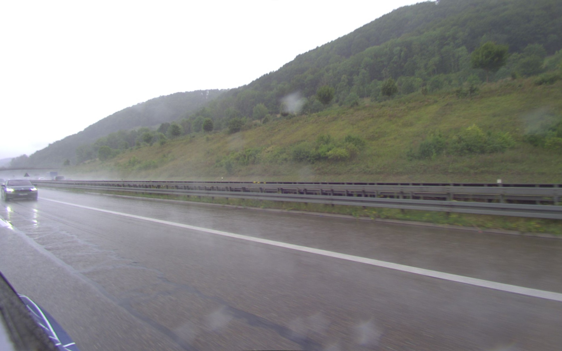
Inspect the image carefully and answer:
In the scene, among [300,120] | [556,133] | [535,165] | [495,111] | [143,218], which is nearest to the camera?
[143,218]

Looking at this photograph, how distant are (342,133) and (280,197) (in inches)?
1654

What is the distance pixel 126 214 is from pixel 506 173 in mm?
29770

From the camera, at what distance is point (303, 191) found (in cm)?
1230

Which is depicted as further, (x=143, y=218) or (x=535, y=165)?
(x=535, y=165)

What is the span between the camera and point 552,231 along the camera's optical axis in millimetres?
7085

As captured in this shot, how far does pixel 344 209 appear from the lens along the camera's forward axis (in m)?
10.9

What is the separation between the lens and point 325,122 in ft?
202

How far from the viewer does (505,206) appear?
25.0ft

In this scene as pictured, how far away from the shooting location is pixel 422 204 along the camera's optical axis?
892 cm

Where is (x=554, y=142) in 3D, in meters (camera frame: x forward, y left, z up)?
(26.03, -24.80, 2.80)

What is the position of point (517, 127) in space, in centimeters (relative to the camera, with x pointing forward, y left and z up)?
(3201, -2645, 495)

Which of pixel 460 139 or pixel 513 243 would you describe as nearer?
pixel 513 243

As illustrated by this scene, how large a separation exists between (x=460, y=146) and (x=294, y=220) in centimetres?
2576

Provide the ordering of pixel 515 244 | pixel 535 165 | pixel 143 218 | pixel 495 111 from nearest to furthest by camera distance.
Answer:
pixel 515 244
pixel 143 218
pixel 535 165
pixel 495 111

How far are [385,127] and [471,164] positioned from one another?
65.3ft

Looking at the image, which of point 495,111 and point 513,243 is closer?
point 513,243

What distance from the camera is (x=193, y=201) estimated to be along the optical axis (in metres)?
17.6

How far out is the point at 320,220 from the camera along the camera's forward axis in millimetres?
11518

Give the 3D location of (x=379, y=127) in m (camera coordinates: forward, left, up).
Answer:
(47.27, -16.67, 7.40)

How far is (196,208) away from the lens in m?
17.4

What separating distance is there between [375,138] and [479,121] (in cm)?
1284

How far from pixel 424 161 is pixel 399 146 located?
6380 mm
